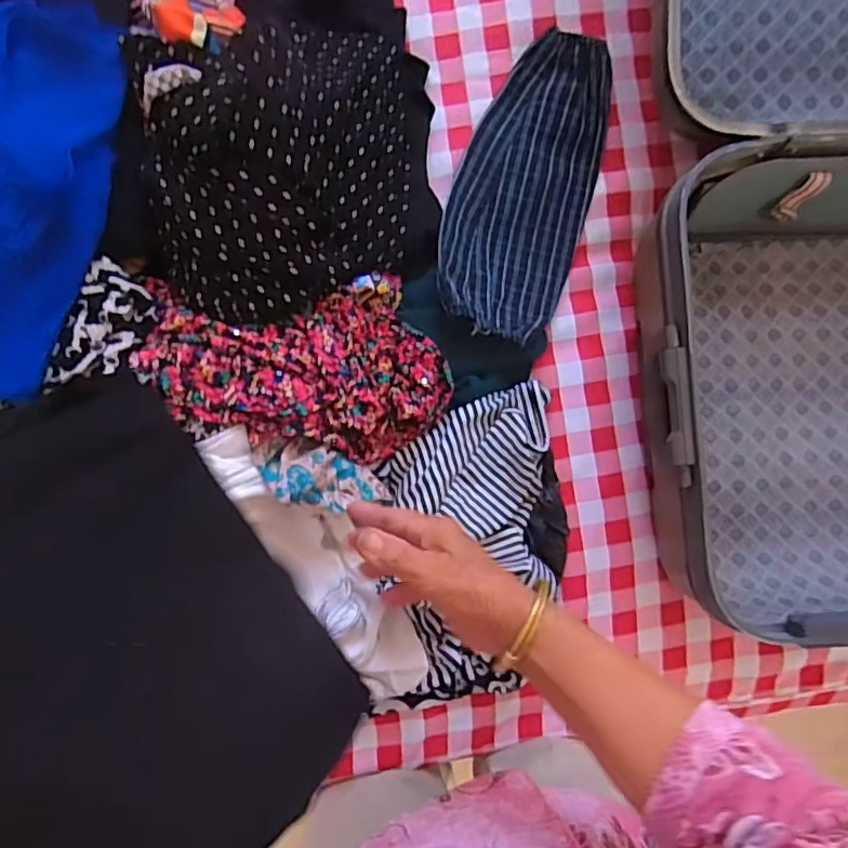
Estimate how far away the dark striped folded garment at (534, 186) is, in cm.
62.4
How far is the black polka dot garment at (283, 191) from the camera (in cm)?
55.7
